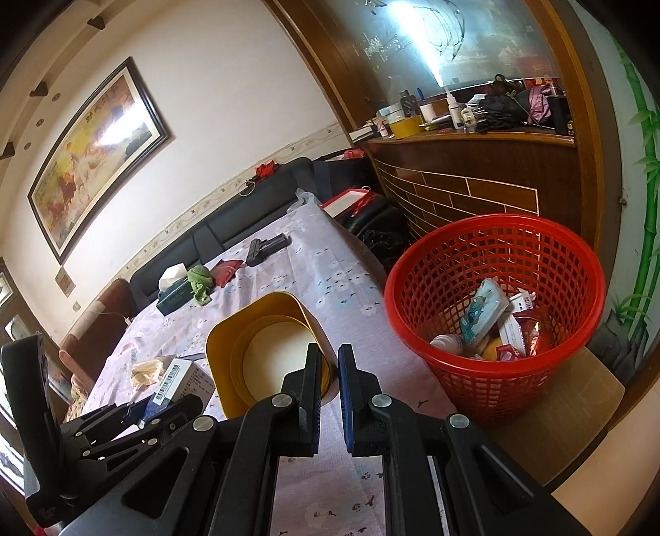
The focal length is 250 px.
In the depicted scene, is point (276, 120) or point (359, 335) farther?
point (276, 120)

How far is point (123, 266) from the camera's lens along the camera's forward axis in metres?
1.784

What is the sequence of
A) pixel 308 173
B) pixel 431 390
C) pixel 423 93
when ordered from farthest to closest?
pixel 308 173 > pixel 423 93 > pixel 431 390

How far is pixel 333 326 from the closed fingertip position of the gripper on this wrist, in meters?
0.155

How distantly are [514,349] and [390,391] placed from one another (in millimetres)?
147

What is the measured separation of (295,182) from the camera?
1540 millimetres

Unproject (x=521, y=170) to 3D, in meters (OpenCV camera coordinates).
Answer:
(0.376, -0.221, 0.340)

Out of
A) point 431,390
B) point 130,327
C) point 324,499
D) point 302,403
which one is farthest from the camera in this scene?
point 130,327

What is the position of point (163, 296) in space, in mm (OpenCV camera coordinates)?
(-461, 32, 618)

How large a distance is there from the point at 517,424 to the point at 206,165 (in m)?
2.065

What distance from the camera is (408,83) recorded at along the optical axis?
0.685 meters

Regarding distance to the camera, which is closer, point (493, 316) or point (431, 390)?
point (431, 390)

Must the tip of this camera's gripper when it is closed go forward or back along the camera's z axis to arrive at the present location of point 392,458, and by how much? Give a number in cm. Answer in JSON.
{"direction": "back", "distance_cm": 7.9}

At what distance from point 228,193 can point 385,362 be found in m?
1.845

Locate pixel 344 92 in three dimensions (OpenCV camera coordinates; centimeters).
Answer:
(10.3, -103.1, 106.8)

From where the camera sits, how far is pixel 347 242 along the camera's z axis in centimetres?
46.5

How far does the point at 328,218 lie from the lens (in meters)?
0.622

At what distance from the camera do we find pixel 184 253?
5.282 ft

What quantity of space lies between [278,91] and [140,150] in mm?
1154

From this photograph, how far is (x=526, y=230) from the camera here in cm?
21.1

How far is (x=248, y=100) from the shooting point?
55.42 inches

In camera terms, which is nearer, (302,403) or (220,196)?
(302,403)

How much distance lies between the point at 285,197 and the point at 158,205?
108.7 cm

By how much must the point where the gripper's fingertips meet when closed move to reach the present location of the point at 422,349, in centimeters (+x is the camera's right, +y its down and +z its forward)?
(6.4, 0.7, 2.9)

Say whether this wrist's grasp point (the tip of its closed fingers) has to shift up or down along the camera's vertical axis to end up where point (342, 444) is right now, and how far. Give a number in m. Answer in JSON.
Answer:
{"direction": "down", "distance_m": 0.087}

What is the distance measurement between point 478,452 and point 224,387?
12.2 centimetres

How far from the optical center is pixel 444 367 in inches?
5.56
